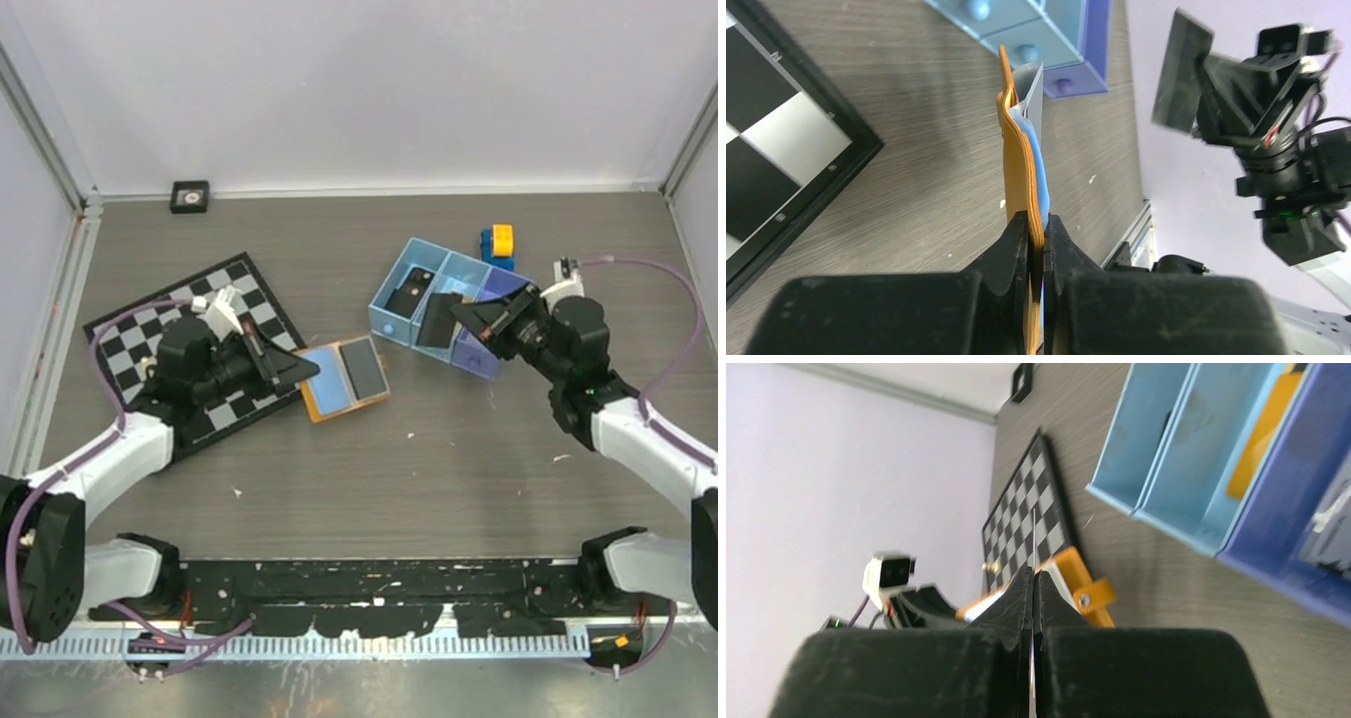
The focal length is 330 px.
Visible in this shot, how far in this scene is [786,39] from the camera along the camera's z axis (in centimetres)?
16.5

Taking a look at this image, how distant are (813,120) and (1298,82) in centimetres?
38.6

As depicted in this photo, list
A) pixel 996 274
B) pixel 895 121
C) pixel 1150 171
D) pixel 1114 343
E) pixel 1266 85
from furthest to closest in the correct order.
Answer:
pixel 1150 171, pixel 1266 85, pixel 895 121, pixel 996 274, pixel 1114 343

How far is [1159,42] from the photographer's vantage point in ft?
2.31

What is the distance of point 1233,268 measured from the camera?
771mm

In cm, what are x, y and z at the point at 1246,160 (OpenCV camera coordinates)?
(21.4, -1.7, 33.6)

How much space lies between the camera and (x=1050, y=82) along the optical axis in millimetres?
388

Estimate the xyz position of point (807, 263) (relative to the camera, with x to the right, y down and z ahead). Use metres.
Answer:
(-0.134, 0.050, 0.191)

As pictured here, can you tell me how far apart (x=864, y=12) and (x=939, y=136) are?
100 millimetres

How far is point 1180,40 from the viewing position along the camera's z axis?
25.5 cm

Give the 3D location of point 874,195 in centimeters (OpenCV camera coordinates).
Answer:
(-11.2, 1.2, 22.6)

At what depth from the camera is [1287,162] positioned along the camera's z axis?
32.6 cm

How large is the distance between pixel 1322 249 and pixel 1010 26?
0.40 meters

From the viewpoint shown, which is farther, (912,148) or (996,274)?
(912,148)

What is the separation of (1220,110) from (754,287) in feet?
1.13

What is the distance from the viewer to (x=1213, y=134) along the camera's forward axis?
1.011 feet

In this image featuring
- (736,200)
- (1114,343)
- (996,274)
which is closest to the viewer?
(1114,343)

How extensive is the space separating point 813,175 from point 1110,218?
1.683ft

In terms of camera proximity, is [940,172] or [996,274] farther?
[940,172]

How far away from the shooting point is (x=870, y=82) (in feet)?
0.73

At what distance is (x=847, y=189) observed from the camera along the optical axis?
21.1cm

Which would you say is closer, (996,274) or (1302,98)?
(996,274)

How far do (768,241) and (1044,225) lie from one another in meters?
0.14
